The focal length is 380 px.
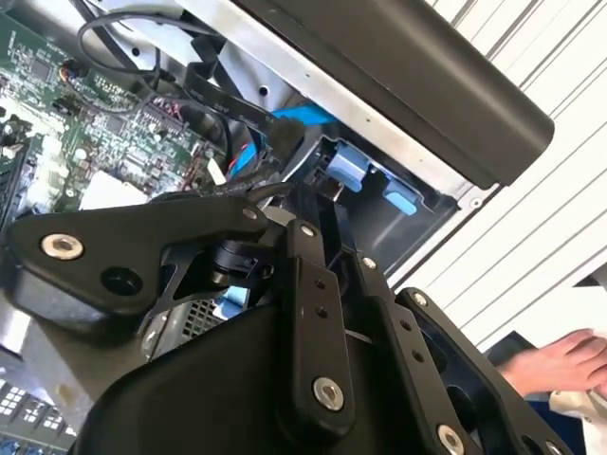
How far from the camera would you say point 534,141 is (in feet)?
0.491

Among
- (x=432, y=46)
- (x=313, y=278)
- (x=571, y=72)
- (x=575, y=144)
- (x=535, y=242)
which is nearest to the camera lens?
(x=313, y=278)

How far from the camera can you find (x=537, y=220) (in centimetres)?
35.3

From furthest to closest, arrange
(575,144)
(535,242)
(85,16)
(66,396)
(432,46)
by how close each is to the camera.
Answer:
1. (535,242)
2. (575,144)
3. (85,16)
4. (432,46)
5. (66,396)

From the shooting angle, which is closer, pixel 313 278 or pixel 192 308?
pixel 313 278

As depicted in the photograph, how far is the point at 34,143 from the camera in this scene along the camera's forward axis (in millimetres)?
300

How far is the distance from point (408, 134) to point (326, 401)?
0.113m

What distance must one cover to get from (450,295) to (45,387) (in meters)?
0.398

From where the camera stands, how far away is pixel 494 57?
0.918 ft

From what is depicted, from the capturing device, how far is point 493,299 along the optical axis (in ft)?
1.337

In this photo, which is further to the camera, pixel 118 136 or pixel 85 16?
pixel 118 136

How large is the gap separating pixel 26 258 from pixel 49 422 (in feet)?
1.242

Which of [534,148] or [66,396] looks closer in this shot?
[66,396]

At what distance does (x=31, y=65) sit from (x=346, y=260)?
0.287 metres

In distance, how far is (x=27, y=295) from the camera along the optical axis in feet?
0.207

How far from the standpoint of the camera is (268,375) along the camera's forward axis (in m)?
0.072

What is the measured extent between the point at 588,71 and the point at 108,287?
1.174ft

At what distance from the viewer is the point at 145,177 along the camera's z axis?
31.5 cm

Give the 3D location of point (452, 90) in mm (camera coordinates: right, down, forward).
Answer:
(56, -51, 139)

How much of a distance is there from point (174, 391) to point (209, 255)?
48 millimetres

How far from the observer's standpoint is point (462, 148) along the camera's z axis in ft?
0.488

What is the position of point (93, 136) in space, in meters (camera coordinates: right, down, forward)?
(-0.167, -0.071, 0.298)

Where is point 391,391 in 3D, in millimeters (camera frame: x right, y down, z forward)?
(19, 35, 79)
